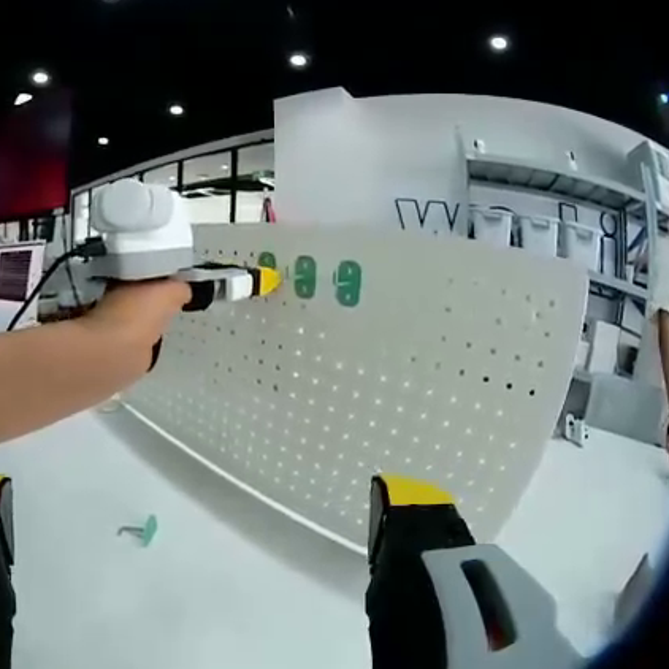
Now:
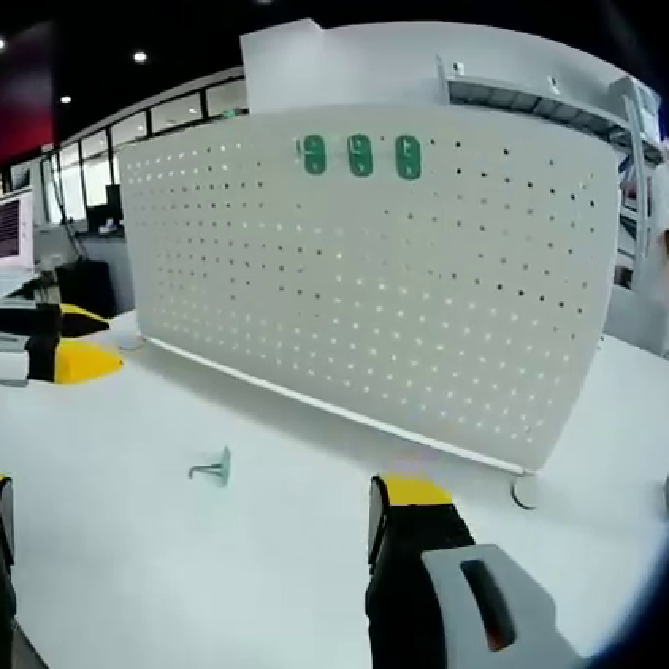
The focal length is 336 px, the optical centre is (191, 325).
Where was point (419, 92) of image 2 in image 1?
[441, 168]
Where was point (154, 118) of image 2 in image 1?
[186, 170]
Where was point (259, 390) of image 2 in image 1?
[204, 469]
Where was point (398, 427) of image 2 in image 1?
[321, 524]
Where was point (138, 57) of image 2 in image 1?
[174, 110]
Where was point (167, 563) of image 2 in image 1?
[79, 596]
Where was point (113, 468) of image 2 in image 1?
[59, 513]
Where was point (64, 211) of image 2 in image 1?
hidden
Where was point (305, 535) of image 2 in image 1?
[198, 602]
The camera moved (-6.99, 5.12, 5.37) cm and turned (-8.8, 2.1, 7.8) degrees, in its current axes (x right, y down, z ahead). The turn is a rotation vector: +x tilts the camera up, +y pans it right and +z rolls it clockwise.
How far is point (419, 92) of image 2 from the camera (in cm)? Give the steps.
In image 1: (441, 168)
Lens distortion: too large to triangulate
Depth by eye ≈ 159.9 cm
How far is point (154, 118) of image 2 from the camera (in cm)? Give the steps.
In image 1: (186, 170)
Lens distortion: too large to triangulate
Depth by eye ≈ 404.6 cm
